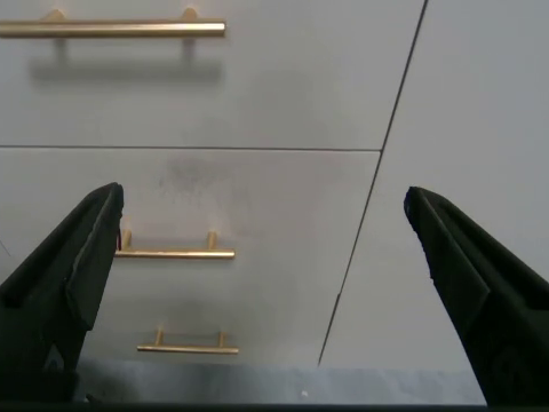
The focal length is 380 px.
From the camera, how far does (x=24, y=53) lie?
22.6cm

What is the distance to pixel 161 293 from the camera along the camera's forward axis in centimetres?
42.9

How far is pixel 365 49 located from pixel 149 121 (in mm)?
157

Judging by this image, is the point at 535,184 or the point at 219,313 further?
the point at 219,313

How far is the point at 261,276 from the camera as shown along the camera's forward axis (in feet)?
1.35

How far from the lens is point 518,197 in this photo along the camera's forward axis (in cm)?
34.1

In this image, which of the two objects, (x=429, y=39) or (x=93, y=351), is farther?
(x=93, y=351)

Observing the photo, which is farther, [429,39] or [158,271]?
[158,271]

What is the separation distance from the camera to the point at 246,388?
65.9 centimetres

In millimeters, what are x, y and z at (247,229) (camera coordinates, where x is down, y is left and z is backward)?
(23, 27, -355)

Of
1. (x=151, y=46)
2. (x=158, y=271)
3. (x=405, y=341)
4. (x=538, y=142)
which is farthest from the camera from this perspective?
(x=405, y=341)

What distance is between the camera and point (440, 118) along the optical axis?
28.0 cm

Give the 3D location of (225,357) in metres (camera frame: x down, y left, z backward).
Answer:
(0.233, 0.076, -0.565)

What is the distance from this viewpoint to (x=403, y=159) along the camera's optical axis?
0.30 metres

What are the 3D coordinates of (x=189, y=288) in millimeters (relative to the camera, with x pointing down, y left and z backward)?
(96, 100, -423)

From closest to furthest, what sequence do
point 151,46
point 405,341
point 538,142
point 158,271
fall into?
point 151,46 → point 538,142 → point 158,271 → point 405,341

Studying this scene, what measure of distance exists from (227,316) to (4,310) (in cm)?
41.9

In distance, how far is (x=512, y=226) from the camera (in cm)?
36.8

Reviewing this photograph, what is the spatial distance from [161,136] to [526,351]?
0.841ft

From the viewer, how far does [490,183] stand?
1.077ft

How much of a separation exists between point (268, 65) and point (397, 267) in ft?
0.86

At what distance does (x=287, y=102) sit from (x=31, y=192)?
0.24 metres
